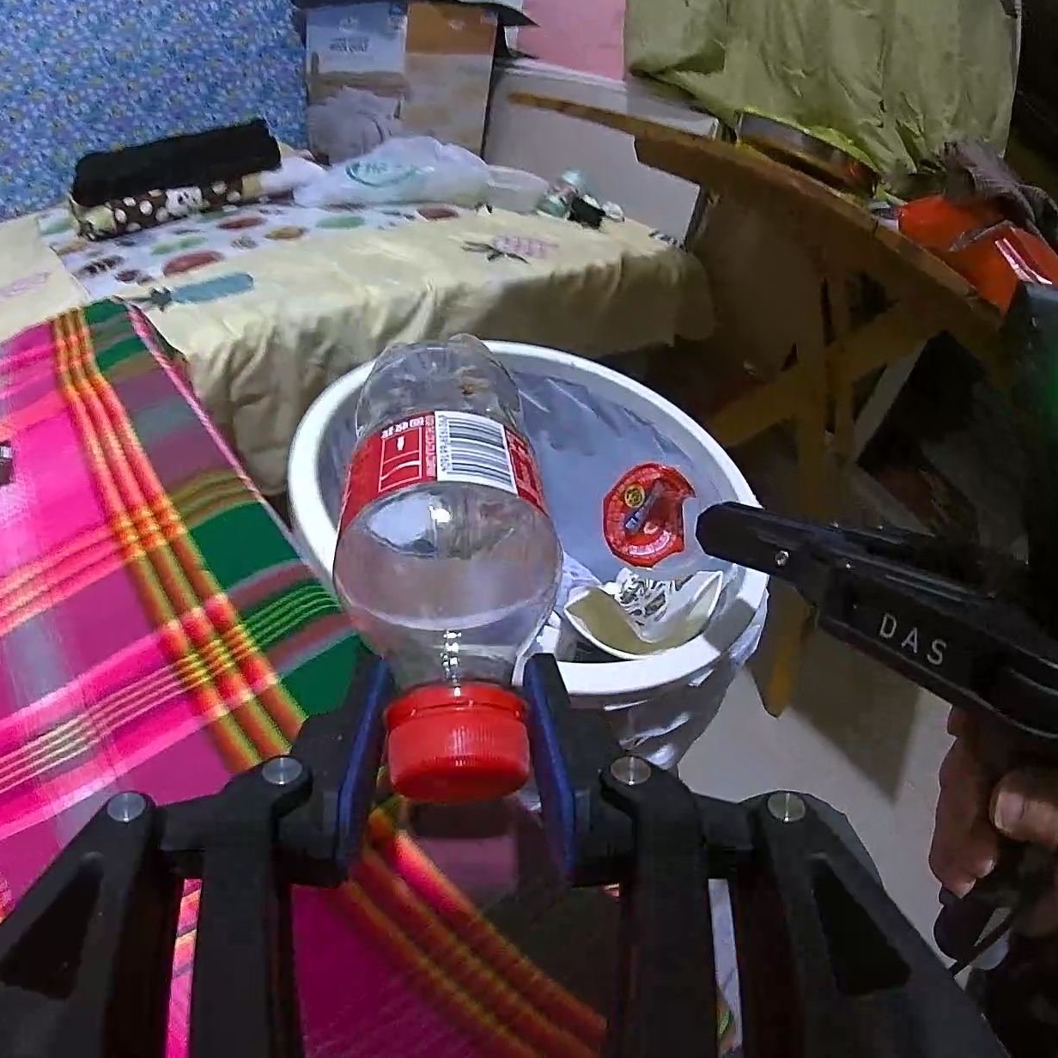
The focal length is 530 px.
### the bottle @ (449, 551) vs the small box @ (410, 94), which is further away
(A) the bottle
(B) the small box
B

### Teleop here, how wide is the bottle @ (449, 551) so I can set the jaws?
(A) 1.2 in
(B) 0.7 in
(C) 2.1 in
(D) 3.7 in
C

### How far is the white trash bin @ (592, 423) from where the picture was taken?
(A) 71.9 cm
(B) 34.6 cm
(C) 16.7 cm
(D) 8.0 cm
B

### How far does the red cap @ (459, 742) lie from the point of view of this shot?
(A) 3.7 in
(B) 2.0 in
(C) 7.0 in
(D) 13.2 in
A

